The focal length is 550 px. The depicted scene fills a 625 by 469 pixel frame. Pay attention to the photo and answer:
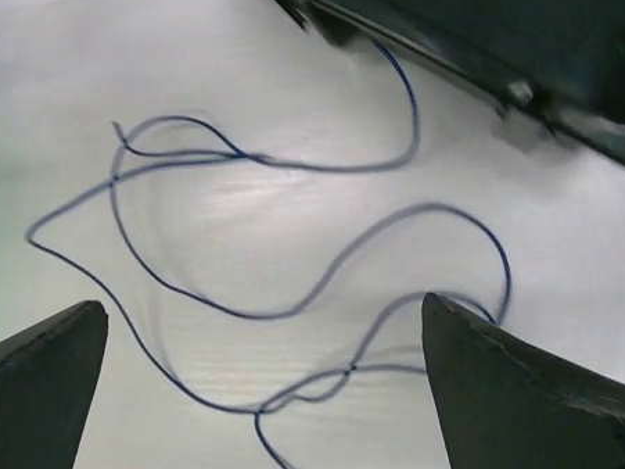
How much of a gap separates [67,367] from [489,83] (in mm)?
137

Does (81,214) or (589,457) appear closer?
(589,457)

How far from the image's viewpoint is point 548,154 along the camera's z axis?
23.2 cm

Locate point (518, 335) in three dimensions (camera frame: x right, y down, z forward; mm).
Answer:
(88, 43, 238)

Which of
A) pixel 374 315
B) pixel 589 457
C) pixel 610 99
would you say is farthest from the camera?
pixel 374 315

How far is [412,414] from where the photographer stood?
251 millimetres

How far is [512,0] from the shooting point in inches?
9.11

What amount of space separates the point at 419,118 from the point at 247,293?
0.115 m

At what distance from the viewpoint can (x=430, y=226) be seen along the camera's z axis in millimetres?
245

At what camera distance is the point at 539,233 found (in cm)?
23.4

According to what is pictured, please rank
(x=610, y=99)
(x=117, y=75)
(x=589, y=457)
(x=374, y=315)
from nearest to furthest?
(x=589, y=457) < (x=610, y=99) < (x=374, y=315) < (x=117, y=75)

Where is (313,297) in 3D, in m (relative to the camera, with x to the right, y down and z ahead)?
(0.000, 0.030, 0.260)

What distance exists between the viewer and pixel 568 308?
0.232 metres

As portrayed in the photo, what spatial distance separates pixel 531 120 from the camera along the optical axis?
161 mm

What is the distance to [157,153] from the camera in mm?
279

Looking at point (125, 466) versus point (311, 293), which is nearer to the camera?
point (311, 293)

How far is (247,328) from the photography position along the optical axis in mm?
270

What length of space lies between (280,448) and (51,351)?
0.181 m

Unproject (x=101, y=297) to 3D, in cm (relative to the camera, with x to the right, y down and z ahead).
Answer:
(-11.5, 3.4, 29.1)

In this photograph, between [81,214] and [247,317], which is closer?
[247,317]

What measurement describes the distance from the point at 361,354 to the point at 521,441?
167 mm

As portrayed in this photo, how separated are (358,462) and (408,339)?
6.5cm

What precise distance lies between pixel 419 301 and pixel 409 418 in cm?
5.4
